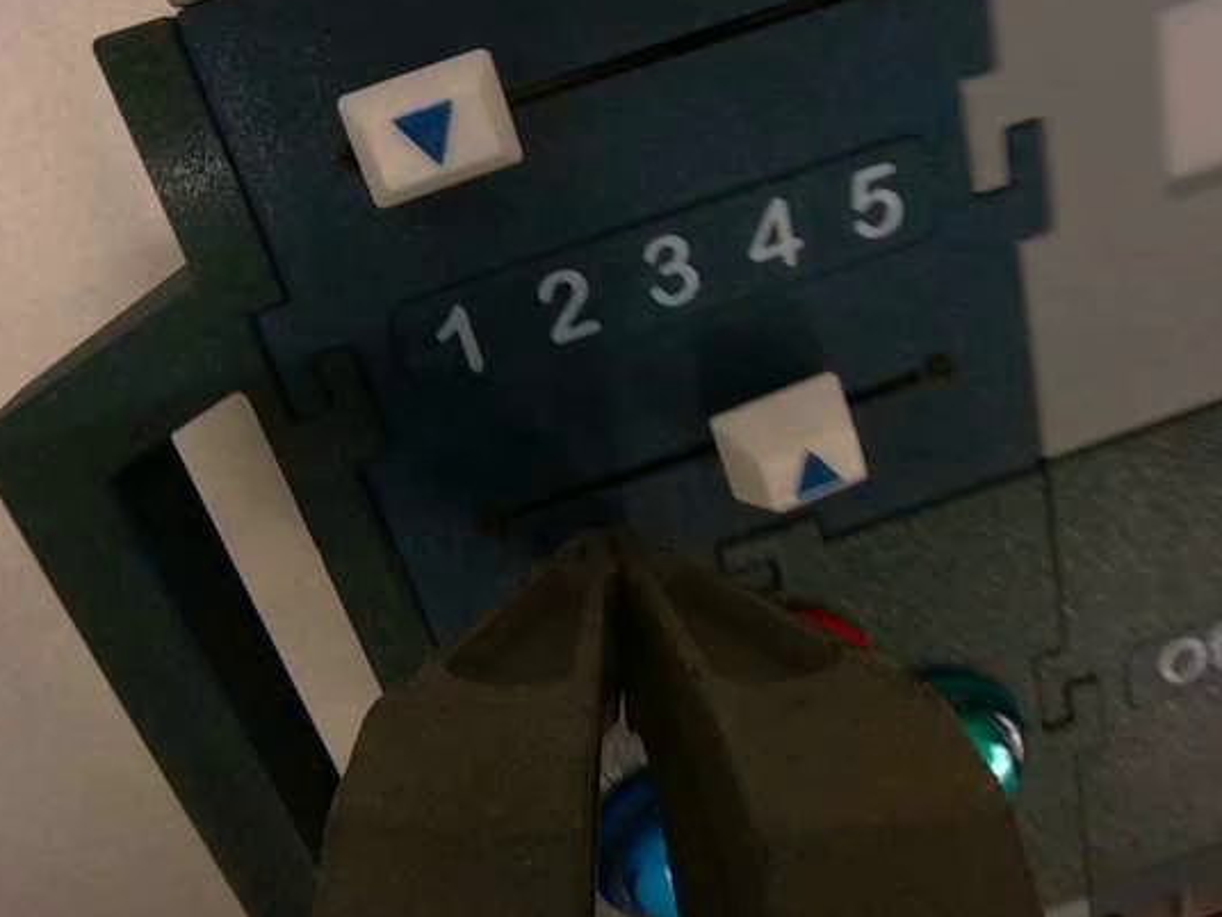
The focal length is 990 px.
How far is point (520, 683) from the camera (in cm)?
9.0
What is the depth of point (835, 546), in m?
0.152
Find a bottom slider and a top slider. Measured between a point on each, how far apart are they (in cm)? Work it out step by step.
Bottom slider: at (789, 450), depth ≈ 13.0 cm
Top slider: at (427, 128), depth ≈ 10.8 cm
Difference in the image plane ≈ 5.8 cm
Depth difference = 13.0 − 10.8 = 2.2 cm
Total distance = √(difference in the image plane² + depth difference²) = √(5.8² + 2.2²) = 6.2 cm
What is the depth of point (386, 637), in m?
0.146
